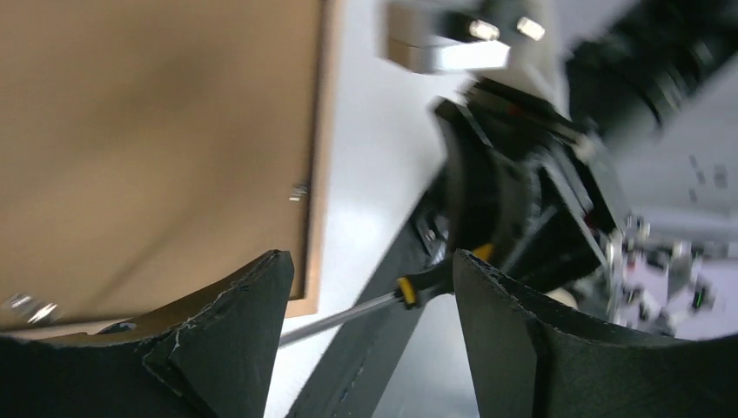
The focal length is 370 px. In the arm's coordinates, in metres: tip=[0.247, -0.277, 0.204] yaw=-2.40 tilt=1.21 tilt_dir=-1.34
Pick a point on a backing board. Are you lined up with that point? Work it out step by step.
Backing board: pixel (157, 122)
Where the gripper would land if lowered vertically: (164, 247)
Gap right in the image ≈ -0.009 m
Gap up in the image ≈ 0.086 m
Image right, in the arm's axes = (cos(yaw), sin(yaw)) = (cos(-2.40), sin(-2.40)) = (-0.737, -0.675)
Image up, in the arm's axes = (-sin(yaw), cos(yaw)) = (0.675, -0.737)
Move = gap right · image right + gap up · image up = -0.009 · (-0.737, -0.675) + 0.086 · (0.675, -0.737) = (0.065, -0.057) m
New position = tip + move = (0.247, -0.277) + (0.065, -0.057) = (0.312, -0.334) m
Length of the move = √(0.065² + (-0.057)²) = 0.086 m
Lined up (within 0.02 m)? 0.086 ≥ 0.02, so no
